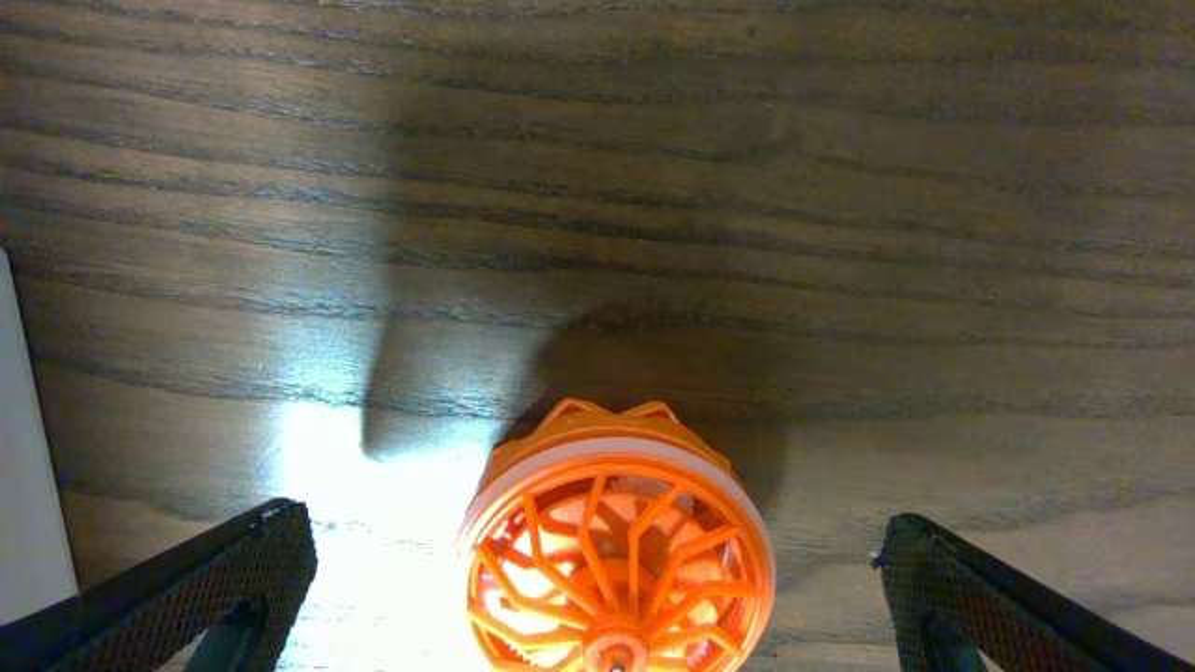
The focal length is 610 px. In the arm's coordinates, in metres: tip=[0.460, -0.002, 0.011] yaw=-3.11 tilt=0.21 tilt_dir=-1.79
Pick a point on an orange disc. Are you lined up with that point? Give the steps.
Orange disc: pixel (617, 547)
Where the gripper would land: (590, 555)
Offset right in the picture ≈ 0.004 m
Offset up in the picture ≈ 0.003 m
Picture right, in the arm's axes = (cos(yaw), sin(yaw)) = (cos(-3.11), sin(-3.11)) = (-1.000, -0.032)
Picture up, in the arm's axes = (-sin(yaw), cos(yaw)) = (0.032, -1.000)
Move = offset right × picture right + offset up × picture up = 0.004 × (-1.000, -0.032) + 0.003 × (0.032, -1.000) = (-0.004, -0.003) m
Goal = tip + move = (0.460, -0.002) + (-0.004, -0.003) = (0.456, -0.005) m
Distance to move = √((-0.004)² + (-0.003)²) = 0.005 m
Lined up (within 0.02 m)? 0.005 < 0.02, so yes
